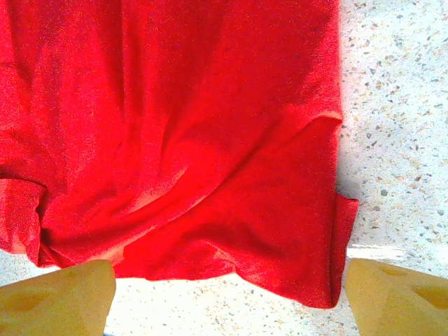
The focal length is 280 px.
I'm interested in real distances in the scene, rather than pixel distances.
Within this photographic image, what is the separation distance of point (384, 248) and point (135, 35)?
0.753 feet

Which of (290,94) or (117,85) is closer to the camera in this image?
(290,94)

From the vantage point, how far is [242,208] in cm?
19.5

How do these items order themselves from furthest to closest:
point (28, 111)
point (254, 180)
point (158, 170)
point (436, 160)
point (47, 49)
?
point (28, 111) → point (47, 49) → point (158, 170) → point (254, 180) → point (436, 160)

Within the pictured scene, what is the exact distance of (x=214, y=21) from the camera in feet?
0.591

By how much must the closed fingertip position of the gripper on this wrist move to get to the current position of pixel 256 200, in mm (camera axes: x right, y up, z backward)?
(20, 14, -96)

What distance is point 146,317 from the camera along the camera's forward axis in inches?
10.69

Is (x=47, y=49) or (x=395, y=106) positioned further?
(x=47, y=49)

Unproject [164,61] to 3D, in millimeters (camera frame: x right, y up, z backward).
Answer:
(-46, 82, -204)

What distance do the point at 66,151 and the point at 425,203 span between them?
299 millimetres

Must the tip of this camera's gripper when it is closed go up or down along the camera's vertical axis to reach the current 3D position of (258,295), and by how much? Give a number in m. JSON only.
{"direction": "down", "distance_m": 0.060}

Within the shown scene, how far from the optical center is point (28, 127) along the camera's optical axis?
0.981 ft

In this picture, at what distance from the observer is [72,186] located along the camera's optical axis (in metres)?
0.272

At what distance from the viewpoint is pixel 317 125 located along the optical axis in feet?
0.527

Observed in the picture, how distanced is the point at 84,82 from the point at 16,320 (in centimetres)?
23.7

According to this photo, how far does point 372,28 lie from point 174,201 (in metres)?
0.171

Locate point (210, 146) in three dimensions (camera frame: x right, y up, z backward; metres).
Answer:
(-0.010, 0.018, -0.196)

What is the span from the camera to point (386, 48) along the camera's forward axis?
0.466ft

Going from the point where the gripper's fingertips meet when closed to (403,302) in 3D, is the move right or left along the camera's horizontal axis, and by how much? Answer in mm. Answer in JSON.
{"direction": "right", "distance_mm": 41}

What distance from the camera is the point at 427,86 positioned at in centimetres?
13.7

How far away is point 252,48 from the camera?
0.173 meters

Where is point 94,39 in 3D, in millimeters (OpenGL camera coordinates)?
(-112, 113, -233)

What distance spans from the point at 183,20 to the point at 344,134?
134 mm

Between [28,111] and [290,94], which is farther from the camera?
[28,111]

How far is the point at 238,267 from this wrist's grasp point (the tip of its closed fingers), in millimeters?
113

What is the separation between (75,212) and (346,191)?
9.96 inches

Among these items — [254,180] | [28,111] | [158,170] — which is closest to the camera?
[254,180]
